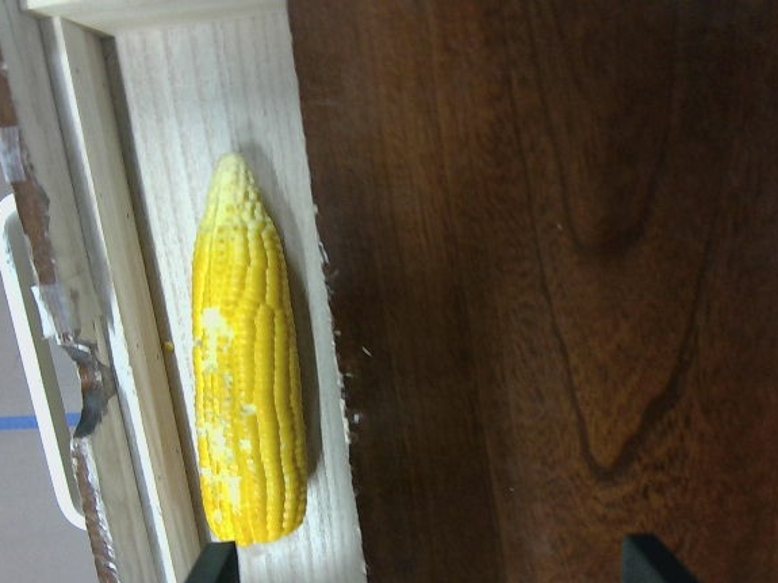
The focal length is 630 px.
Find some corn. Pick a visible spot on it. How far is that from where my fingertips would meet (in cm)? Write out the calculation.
Where the fingertips would meet: pixel (425, 552), depth ≈ 16.0 cm
Corn: pixel (245, 355), depth ≈ 27.5 cm
Forward = object depth − fingertip depth = 27.5 − 16.0 = 11.5 cm
Right of the fingertips ≈ -7.0 cm
Down from the fingertips ≈ -4.5 cm
Distance = √(forward² + right² + down²) = √(11.5² + (-7.0)² + (-4.5)²) = 14.2 cm
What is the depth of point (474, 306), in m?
0.232
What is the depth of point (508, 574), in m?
0.255
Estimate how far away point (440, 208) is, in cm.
22.5
